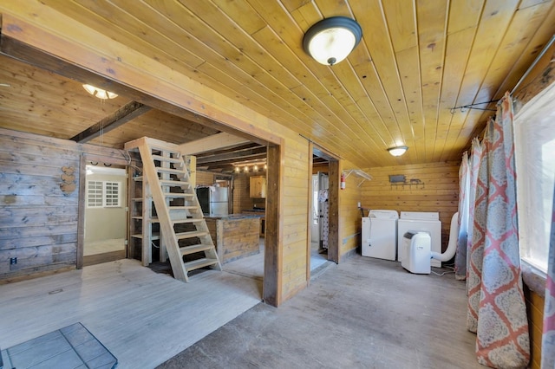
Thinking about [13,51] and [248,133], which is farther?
[248,133]

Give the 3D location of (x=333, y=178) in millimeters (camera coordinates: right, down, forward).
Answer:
(1147, -116, 4594)

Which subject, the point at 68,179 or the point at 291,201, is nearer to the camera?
the point at 291,201

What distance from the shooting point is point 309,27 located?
3.85ft

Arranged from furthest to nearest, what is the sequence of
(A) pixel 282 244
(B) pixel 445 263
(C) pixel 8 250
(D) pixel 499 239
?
(B) pixel 445 263 > (C) pixel 8 250 > (A) pixel 282 244 > (D) pixel 499 239

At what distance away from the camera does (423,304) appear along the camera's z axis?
281 cm

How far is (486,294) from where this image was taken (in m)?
1.80

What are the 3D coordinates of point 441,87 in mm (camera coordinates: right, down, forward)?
(1324, -786, 1806)

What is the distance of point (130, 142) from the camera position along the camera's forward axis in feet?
13.9

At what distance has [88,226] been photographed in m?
6.63

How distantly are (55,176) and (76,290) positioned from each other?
2.01 m

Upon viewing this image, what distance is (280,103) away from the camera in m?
2.14

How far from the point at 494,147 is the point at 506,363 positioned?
1674 millimetres

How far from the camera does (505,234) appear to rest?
176 cm

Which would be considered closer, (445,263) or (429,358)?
(429,358)

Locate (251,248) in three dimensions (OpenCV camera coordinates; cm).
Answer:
(-59, 142, 500)

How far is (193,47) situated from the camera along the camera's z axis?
4.41 ft

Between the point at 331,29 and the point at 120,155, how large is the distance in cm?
466

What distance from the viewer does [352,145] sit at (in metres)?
3.76

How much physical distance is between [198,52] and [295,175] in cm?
194

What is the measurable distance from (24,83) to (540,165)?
15.5ft

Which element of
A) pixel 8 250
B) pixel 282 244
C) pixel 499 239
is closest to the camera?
pixel 499 239

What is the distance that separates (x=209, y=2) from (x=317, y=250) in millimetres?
5358
